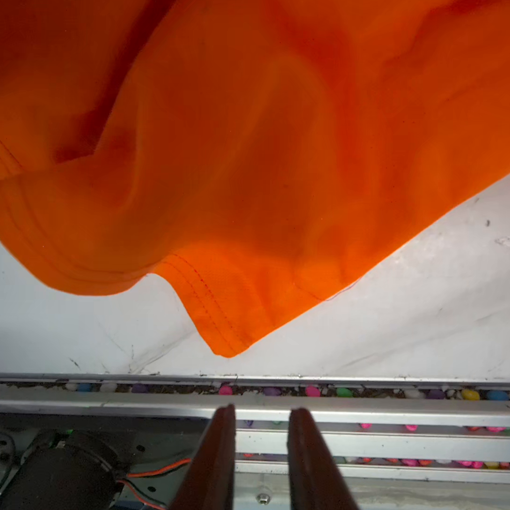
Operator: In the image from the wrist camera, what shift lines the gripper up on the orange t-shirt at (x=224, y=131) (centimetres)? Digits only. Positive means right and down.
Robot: (-1.4, -7.3)
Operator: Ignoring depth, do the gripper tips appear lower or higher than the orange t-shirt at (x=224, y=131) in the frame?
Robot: lower
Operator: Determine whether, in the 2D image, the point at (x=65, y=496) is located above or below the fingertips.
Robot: below
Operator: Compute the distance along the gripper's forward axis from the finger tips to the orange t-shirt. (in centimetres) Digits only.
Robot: 4.9
